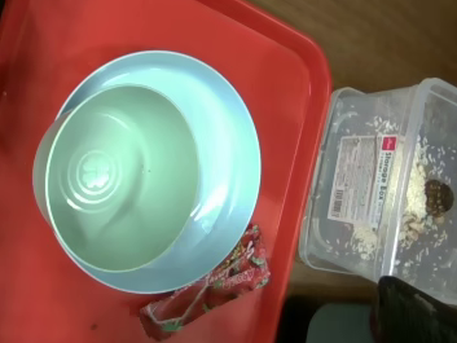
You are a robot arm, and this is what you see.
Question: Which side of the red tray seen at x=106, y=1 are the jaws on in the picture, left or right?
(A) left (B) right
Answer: (B) right

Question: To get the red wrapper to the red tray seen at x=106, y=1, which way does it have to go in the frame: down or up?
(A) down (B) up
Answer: (B) up

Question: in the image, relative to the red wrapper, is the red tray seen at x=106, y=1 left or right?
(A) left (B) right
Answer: (A) left

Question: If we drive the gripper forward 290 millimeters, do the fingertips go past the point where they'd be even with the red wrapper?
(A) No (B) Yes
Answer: (B) Yes

